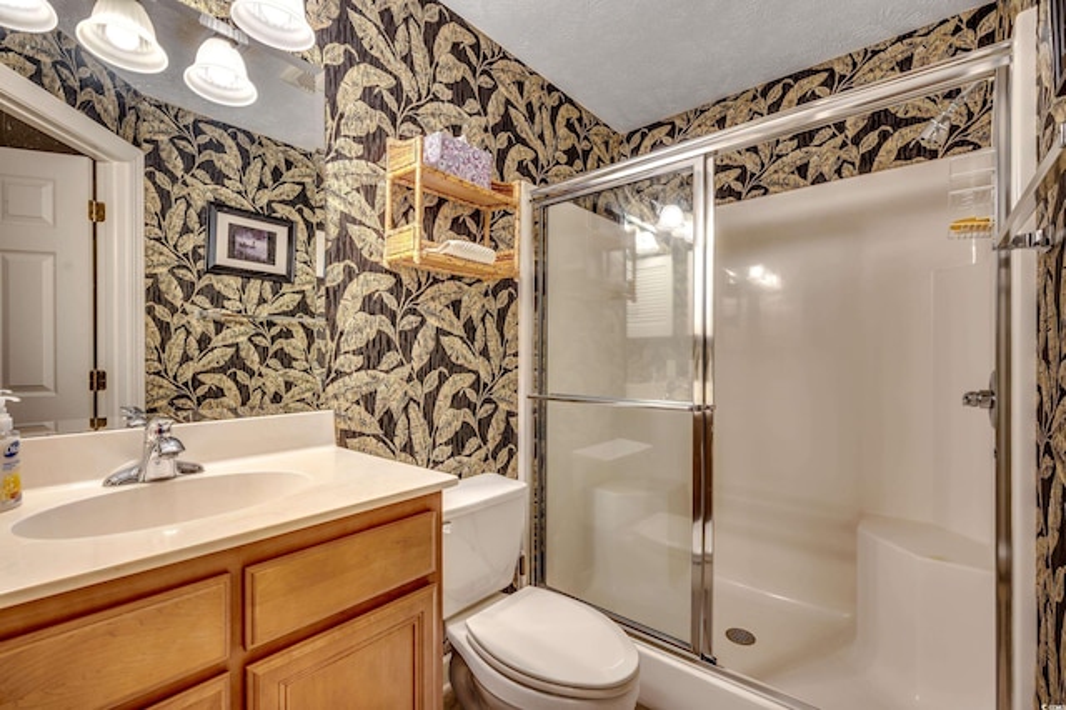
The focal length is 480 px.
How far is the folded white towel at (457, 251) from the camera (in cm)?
158.8
